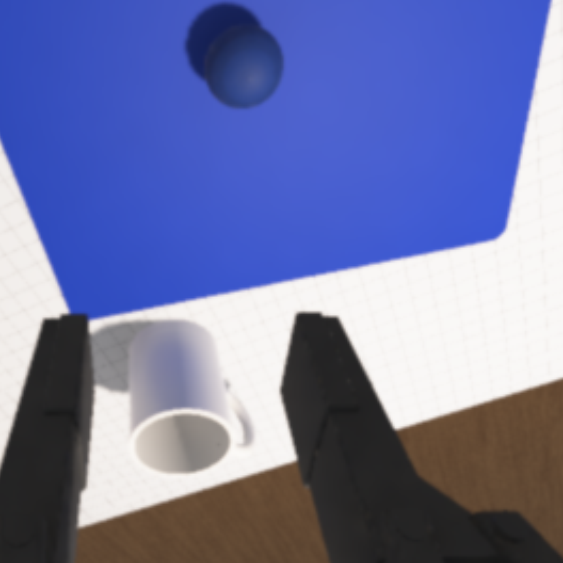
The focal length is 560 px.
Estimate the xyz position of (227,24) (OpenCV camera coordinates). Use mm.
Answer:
(-31, -138, 305)

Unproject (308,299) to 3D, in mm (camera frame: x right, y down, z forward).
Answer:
(17, 14, 435)

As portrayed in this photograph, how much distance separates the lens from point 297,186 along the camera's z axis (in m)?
0.373

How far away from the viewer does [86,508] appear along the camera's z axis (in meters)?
0.537

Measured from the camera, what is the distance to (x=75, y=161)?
1.067ft

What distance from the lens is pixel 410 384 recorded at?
51.8 centimetres

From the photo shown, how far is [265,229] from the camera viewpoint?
0.387 m

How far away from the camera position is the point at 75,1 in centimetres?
27.7

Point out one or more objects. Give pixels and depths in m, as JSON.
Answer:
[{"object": "ball", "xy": [244, 67], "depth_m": 0.281}, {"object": "mug", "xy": [182, 384], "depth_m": 0.363}]

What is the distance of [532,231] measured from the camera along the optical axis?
1.452 feet

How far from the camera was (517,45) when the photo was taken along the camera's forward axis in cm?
35.5
